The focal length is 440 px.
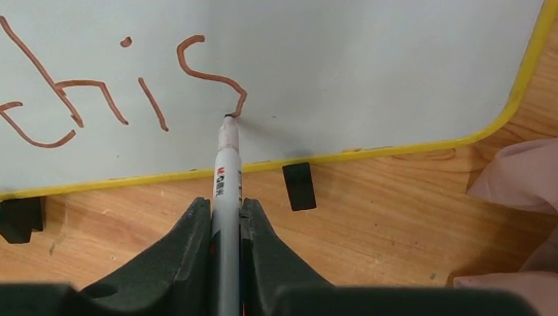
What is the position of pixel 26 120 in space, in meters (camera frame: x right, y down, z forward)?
(-0.113, -0.017, 0.189)

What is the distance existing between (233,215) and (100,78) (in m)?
0.088

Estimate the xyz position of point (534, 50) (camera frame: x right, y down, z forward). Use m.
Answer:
(0.097, -0.041, 0.174)

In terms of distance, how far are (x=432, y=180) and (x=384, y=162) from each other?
2.7 cm

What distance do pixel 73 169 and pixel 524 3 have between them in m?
0.206

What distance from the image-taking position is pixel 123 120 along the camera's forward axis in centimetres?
19.2

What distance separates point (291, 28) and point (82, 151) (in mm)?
117

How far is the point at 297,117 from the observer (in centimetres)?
19.6

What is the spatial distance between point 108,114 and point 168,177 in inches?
1.95

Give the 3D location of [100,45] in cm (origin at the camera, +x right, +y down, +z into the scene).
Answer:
(-6.8, -4.2, 16.2)

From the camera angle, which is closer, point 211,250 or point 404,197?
point 211,250

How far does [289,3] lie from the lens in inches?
6.05

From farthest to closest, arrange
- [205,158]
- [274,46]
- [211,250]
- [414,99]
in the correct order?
1. [205,158]
2. [414,99]
3. [274,46]
4. [211,250]

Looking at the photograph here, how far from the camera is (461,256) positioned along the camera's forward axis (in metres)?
0.236

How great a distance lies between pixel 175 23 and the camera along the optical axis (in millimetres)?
156

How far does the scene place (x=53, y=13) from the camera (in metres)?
0.150

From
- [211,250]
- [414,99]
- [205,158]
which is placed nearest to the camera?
[211,250]

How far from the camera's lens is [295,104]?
19.0 centimetres

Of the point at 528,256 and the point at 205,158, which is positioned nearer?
the point at 205,158

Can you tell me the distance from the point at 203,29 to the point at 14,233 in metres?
0.159

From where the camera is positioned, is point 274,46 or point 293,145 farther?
point 293,145

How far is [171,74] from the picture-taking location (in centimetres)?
17.4

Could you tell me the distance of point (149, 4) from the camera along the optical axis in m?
0.150
